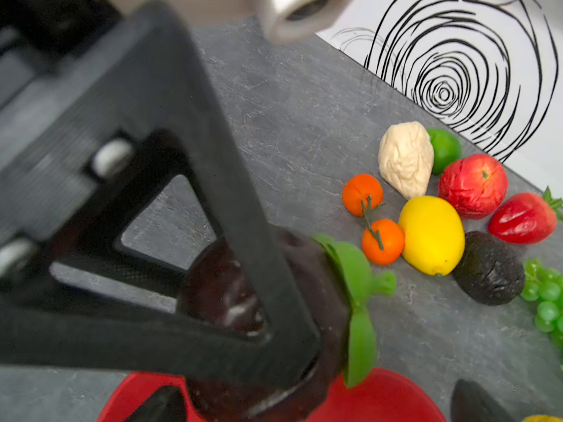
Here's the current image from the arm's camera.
i need the depth for the dark fruit at [490, 272]

30.8 cm

For the lemon at [431, 223], is its width over 2 cm?

yes

